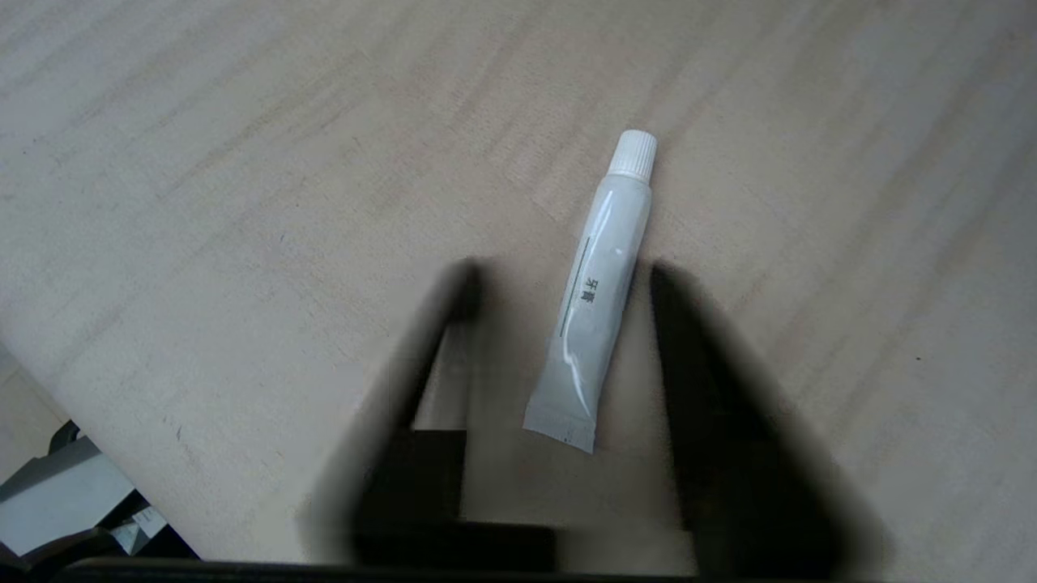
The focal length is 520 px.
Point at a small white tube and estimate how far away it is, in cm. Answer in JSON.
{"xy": [563, 402], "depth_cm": 11.9}
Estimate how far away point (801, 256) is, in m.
0.124
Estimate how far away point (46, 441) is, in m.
0.131
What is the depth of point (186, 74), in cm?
13.5
